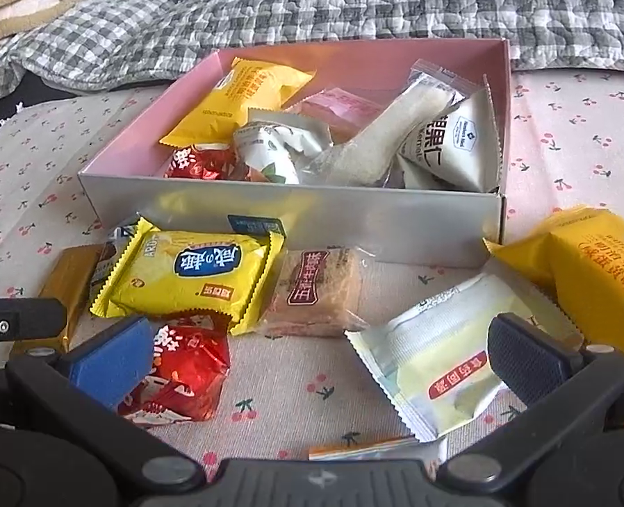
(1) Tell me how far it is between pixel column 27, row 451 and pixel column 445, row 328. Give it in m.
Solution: It comes to 0.174 m.
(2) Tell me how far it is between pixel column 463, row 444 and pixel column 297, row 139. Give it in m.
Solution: It comes to 0.183 m.
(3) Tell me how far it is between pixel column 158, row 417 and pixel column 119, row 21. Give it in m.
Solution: It comes to 0.600 m.
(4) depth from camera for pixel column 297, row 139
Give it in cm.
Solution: Roughly 28.4 cm from the viewpoint.
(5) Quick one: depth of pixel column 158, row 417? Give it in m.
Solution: Its depth is about 0.202 m.
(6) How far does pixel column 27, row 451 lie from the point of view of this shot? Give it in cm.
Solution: I'd say 5.7 cm.
